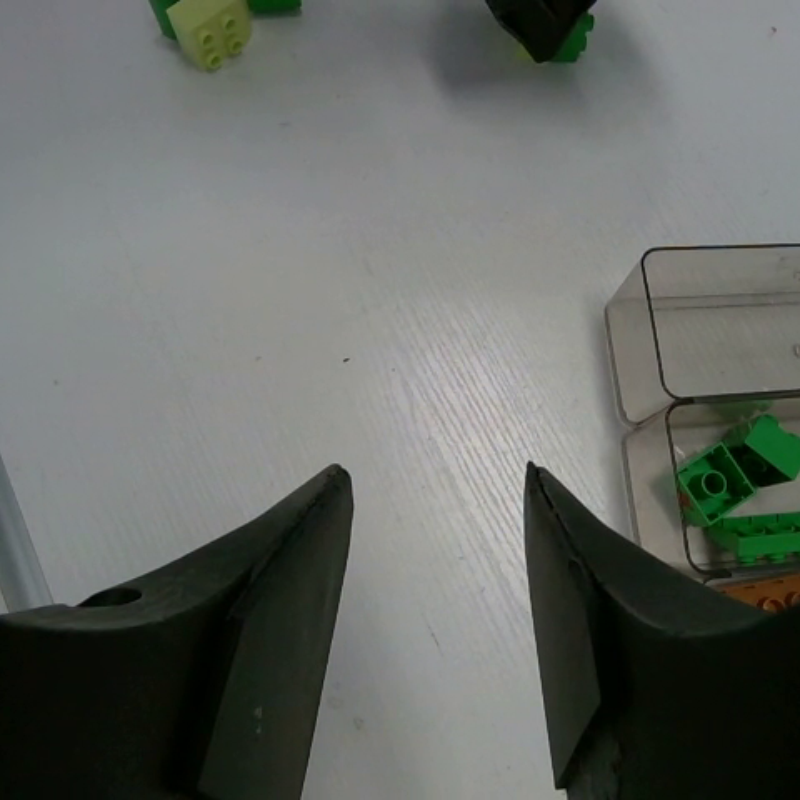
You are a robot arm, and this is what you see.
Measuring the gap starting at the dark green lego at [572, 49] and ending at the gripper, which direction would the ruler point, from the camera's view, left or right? Left
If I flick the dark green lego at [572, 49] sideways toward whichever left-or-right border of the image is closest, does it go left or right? Right
